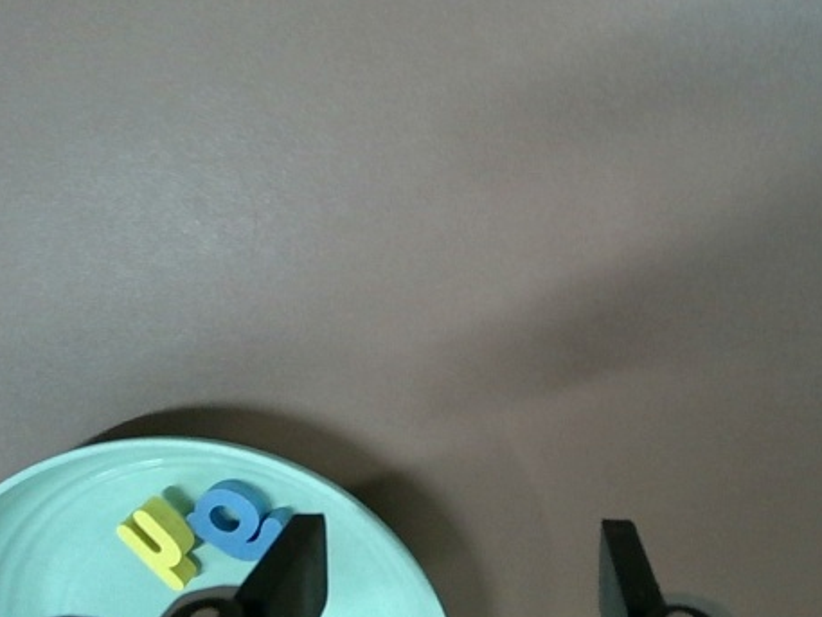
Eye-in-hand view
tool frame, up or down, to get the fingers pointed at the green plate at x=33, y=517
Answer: down
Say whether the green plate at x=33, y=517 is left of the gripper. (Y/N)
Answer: Y
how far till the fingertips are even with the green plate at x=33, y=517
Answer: about 9.0 centimetres
